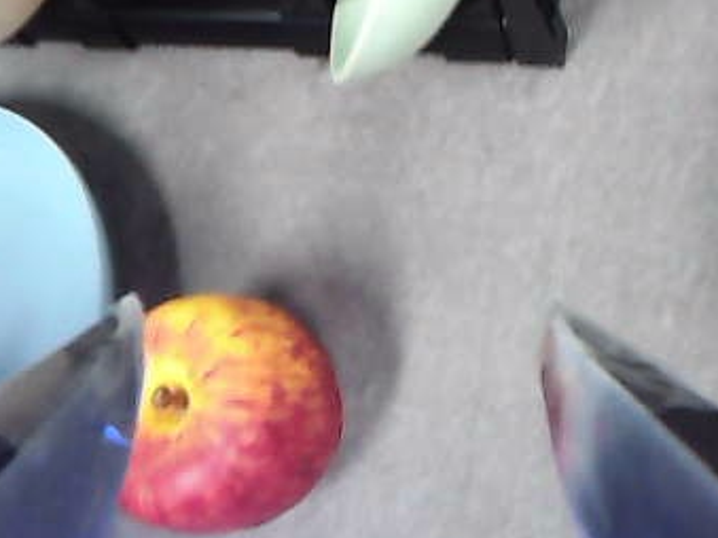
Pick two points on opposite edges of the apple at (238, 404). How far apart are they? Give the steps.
Physical size ≈ 6.7 cm
Edges: (221, 533), (254, 298)
Apparent size = √((254 − 221)² + (533 − 298)²) = 237 px
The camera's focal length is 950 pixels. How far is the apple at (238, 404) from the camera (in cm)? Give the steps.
Depth = focal length × physical size ÷ apparent size = 950 × 6.7 ÷ 237 = 26.9 cm
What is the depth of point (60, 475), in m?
0.11
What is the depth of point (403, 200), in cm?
33.6
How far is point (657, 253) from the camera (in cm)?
29.9
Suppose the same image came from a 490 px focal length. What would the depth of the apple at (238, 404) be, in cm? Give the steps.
Depth = focal length × physical size ÷ apparent size = 490 × 6.7 ÷ 237 = 13.9 cm
